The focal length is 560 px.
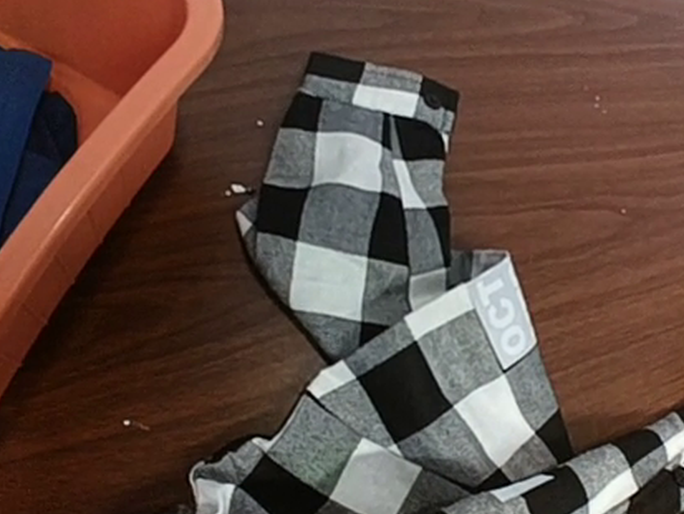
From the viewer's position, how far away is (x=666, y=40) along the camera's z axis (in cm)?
43.9

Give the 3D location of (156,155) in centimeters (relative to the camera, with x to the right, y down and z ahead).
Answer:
(-10.1, -5.4, 28.8)

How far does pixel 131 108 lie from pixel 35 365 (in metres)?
0.150

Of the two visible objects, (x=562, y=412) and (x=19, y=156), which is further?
(x=562, y=412)

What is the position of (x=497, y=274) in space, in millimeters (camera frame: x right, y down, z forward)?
(78, 9, 273)

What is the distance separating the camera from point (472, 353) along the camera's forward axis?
0.268 metres

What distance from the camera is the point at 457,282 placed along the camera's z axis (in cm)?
30.4

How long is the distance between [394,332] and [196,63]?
15.1 cm

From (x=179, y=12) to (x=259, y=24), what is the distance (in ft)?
0.466

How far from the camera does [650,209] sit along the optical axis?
0.353 meters

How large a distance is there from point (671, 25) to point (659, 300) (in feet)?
1.023

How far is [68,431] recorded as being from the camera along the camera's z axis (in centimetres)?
25.3

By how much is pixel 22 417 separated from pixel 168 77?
18.4cm

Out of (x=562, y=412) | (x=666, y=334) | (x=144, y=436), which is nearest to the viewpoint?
(x=144, y=436)

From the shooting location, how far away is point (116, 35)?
28.0 centimetres

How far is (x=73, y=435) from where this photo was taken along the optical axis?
253 millimetres

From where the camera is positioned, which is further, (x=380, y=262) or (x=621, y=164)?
(x=621, y=164)

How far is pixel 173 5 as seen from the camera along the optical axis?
9.53 inches

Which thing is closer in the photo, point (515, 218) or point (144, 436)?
point (144, 436)

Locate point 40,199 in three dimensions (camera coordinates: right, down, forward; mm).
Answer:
(-111, -21, 186)

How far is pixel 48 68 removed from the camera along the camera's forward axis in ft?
1.004

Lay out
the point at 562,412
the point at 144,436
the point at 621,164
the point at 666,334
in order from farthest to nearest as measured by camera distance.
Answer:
1. the point at 621,164
2. the point at 666,334
3. the point at 562,412
4. the point at 144,436

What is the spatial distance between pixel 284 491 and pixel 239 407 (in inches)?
1.90
